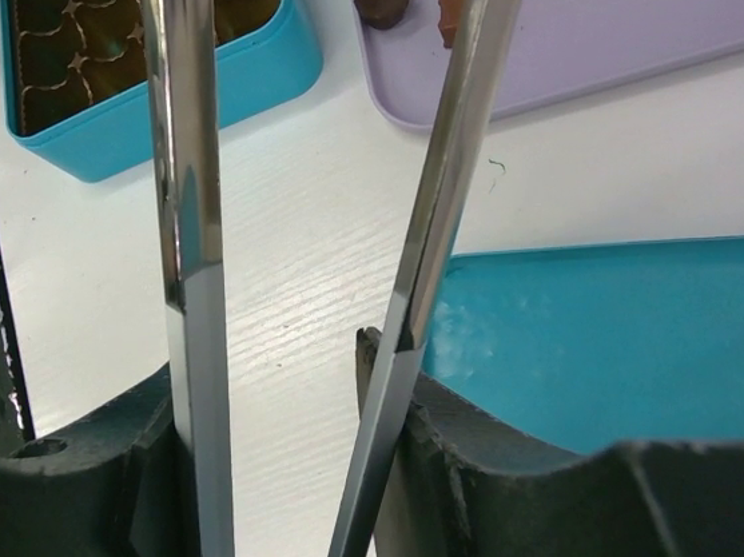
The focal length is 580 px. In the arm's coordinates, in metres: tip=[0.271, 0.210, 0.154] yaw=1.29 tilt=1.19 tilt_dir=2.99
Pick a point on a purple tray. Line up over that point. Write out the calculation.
Purple tray: at (615, 30)
Where the gripper would land: (387, 385)
Gap right in the picture ~ 0.124 m
Gap up in the picture ~ 0.169 m
Picture right, in the arm's axes = (cos(yaw), sin(yaw)) = (cos(1.29), sin(1.29)) = (0.277, 0.961)
Picture up, in the arm's axes = (-sin(yaw), cos(yaw)) = (-0.961, 0.277)
Move = gap right * picture right + gap up * picture up = 0.124 * (0.277, 0.961) + 0.169 * (-0.961, 0.277) = (-0.128, 0.166) m
New position = tip + move = (0.271, 0.210) + (-0.128, 0.166) = (0.143, 0.376) m
Length of the move = sqrt((-0.128)**2 + 0.166**2) = 0.210 m
Lined up before moving (within 0.02 m)? 0.210 >= 0.02, so no
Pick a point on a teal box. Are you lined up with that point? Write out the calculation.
Teal box: at (95, 144)
Where the gripper would land: (387, 385)
Gap right in the picture ~ -0.160 m
Gap up in the picture ~ 0.142 m
Picture right, in the arm's axes = (cos(yaw), sin(yaw)) = (cos(1.29), sin(1.29)) = (0.277, 0.961)
Picture up, in the arm's axes = (-sin(yaw), cos(yaw)) = (-0.961, 0.277)
Move = gap right * picture right + gap up * picture up = -0.160 * (0.277, 0.961) + 0.142 * (-0.961, 0.277) = (-0.181, -0.114) m
New position = tip + move = (0.271, 0.210) + (-0.181, -0.114) = (0.090, 0.096) m
Length of the move = sqrt((-0.181)**2 + (-0.114)**2) = 0.214 m
Lined up (within 0.02 m)? 0.214 >= 0.02, so no
